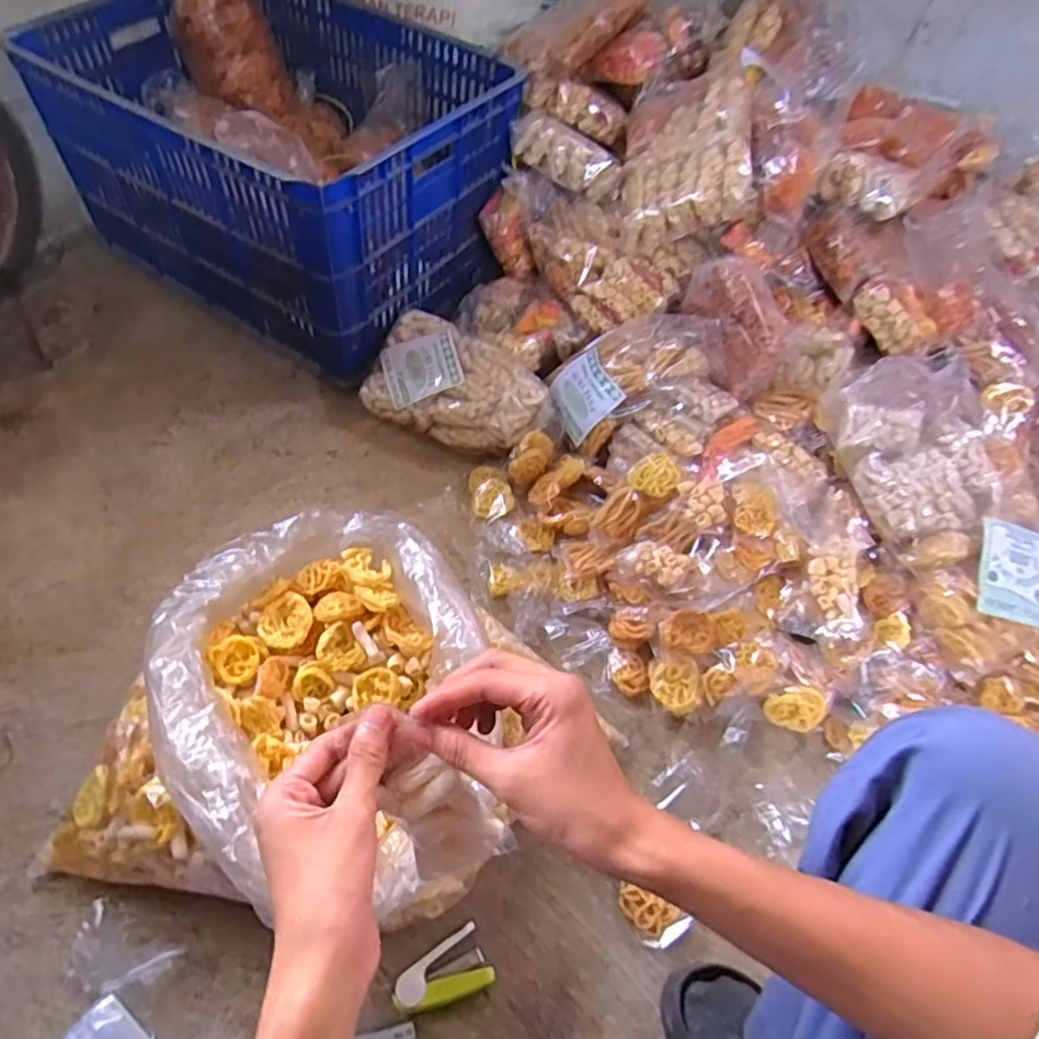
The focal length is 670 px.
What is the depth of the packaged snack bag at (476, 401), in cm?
90.7
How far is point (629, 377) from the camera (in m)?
0.814
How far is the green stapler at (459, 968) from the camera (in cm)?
58.4
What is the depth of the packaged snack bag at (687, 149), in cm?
86.6
